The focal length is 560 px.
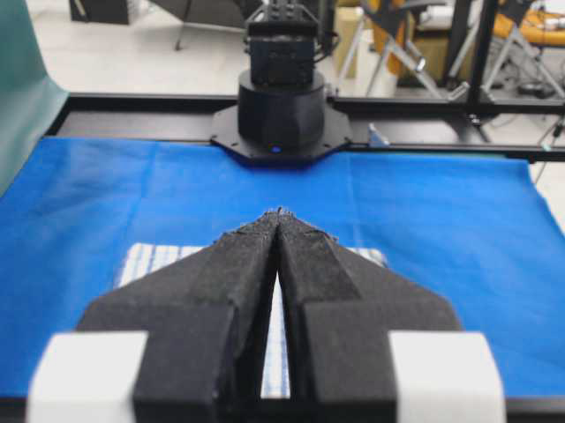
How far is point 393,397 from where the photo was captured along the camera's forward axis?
0.075m

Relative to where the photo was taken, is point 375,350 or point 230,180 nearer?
point 375,350

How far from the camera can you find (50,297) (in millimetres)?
525

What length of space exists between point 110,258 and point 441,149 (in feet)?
1.542

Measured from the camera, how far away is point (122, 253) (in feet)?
1.906

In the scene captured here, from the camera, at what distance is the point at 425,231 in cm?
62.4

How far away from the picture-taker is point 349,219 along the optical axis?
63.9 centimetres

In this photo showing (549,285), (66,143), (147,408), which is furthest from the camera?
(66,143)

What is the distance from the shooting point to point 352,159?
2.480 feet

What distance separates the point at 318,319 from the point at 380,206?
586 millimetres

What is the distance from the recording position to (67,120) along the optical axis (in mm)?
836

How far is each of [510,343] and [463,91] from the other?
535 mm

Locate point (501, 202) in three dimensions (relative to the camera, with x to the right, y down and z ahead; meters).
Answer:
(0.278, -0.007, 0.678)

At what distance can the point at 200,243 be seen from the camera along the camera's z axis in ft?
1.954

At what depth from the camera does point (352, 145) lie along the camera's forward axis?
30.57 inches

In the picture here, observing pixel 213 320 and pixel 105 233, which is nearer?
pixel 213 320

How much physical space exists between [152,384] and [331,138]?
2.318 ft

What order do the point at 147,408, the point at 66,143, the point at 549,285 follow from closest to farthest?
the point at 147,408
the point at 549,285
the point at 66,143

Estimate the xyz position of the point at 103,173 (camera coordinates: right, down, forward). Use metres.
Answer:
(-0.215, -0.044, 0.714)

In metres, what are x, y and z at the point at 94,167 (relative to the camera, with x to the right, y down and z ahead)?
(-0.230, -0.052, 0.724)

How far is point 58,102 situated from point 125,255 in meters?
0.376

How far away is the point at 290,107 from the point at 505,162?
300 millimetres

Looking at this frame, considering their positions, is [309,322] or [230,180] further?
[230,180]
